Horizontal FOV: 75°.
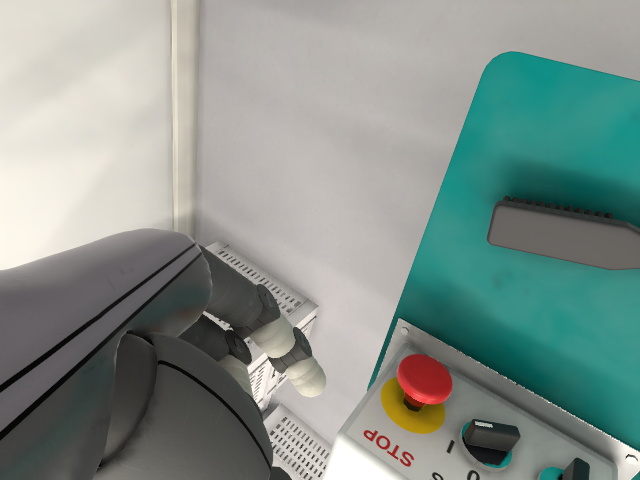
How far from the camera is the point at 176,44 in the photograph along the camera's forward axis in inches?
49.12

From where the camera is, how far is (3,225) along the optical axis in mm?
1072

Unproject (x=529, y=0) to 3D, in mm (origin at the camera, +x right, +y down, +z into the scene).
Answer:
(408, -466, 809)

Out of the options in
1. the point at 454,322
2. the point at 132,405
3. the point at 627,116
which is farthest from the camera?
the point at 454,322

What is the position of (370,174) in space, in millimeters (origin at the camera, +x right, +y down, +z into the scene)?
(139, -180, 1142)

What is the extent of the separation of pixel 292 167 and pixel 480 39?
2.035 ft

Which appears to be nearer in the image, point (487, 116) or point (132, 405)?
point (132, 405)

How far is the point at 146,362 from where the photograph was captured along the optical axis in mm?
72

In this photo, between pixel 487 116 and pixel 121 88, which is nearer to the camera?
pixel 487 116

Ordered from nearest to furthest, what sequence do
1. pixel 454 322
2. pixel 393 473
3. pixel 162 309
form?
pixel 162 309 < pixel 393 473 < pixel 454 322

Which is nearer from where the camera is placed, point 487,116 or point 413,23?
point 487,116

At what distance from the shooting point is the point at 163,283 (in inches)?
3.62

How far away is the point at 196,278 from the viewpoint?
4.22 inches

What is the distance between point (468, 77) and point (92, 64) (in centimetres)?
94.1

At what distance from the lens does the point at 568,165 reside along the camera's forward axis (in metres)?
0.219

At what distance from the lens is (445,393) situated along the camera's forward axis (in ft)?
0.802

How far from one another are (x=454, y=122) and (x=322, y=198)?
450 mm

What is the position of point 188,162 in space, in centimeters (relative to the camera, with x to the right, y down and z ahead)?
(-47.2, -27.8, 149.1)

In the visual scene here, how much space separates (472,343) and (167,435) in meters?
0.261

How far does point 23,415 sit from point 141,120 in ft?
4.544

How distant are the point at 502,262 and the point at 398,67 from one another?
855 mm

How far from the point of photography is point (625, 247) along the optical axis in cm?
19.6

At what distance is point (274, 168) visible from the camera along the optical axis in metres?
1.327
